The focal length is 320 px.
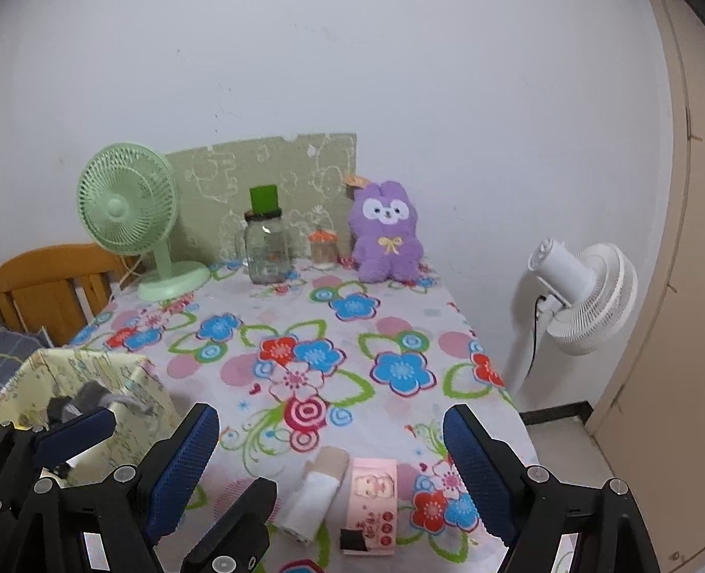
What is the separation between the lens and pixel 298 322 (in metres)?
0.48

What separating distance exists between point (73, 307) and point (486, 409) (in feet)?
3.59

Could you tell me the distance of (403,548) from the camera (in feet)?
0.59

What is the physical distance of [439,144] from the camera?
0.64 metres

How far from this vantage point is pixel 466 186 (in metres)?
0.68

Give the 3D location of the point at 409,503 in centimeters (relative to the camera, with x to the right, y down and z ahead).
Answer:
(5.2, 18.0, 22.0)

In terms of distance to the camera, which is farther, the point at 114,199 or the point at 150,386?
the point at 114,199

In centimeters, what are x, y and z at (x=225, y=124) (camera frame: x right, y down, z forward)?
(-26.8, -36.4, 59.4)

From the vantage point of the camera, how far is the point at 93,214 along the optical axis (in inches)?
16.85

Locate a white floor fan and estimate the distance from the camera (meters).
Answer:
(585, 293), 0.578 meters

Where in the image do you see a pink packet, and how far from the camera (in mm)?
[372, 505], 211 mm

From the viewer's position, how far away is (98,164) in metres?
0.40

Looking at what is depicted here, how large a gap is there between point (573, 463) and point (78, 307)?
187.0 centimetres

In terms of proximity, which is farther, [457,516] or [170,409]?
[170,409]

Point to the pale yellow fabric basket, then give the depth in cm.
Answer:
(90,361), 24.1 cm

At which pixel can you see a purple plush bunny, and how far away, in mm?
[387,239], 592 mm

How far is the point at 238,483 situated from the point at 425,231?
64.2 cm

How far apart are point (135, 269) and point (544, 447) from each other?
1.54 m

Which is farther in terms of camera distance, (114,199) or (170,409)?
(114,199)

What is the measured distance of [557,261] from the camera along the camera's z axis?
583 mm

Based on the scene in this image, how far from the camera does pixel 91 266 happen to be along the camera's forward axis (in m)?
0.66
